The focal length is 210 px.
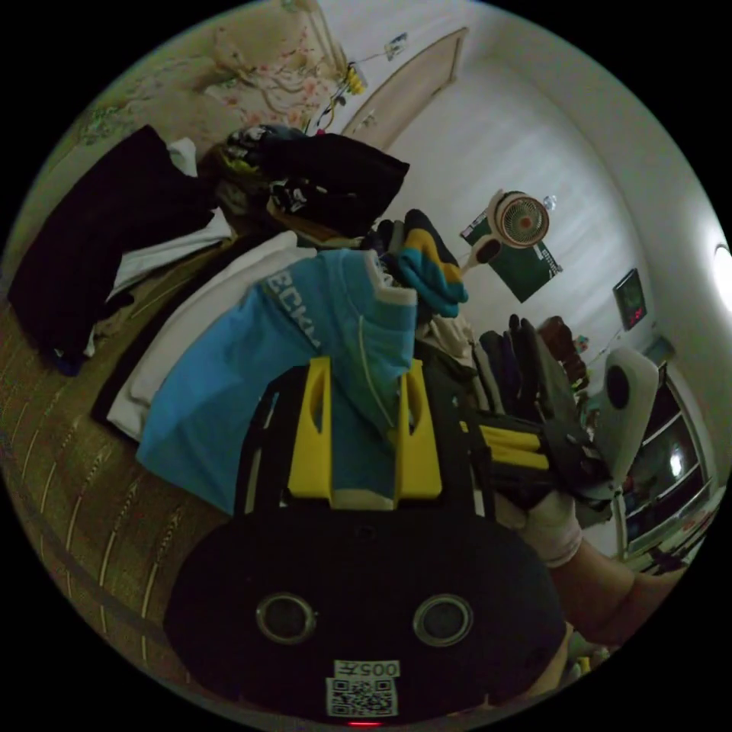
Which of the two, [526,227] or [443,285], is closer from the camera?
[443,285]

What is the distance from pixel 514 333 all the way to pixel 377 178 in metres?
0.746

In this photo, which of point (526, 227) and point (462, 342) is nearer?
point (462, 342)

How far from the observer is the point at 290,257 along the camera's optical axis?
37.6 centimetres

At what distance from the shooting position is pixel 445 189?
1.795m

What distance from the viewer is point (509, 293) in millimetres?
2289

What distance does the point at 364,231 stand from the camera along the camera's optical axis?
490mm

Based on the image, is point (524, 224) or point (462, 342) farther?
point (524, 224)

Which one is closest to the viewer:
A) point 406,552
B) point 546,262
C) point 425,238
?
point 406,552

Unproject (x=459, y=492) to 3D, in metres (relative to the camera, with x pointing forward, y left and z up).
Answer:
(0.061, -0.030, -0.040)

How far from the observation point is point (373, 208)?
0.432m

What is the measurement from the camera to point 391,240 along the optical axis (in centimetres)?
50.0

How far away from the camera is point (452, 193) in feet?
5.926

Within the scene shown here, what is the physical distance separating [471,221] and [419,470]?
2.829 m

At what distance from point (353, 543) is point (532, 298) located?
10.484 feet

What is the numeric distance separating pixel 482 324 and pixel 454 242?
1.147 metres

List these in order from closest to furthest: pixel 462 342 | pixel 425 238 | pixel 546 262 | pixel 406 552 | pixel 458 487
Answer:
pixel 406 552 → pixel 458 487 → pixel 425 238 → pixel 462 342 → pixel 546 262

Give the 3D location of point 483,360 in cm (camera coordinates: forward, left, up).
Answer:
(80.9, -46.7, 4.5)

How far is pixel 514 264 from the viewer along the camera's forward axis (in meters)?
2.065

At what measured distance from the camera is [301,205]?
42.6 centimetres

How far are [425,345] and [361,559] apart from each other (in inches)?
25.39

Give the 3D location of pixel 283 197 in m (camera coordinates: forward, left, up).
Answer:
(0.408, 0.217, 0.438)

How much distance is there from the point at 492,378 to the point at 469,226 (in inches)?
88.20
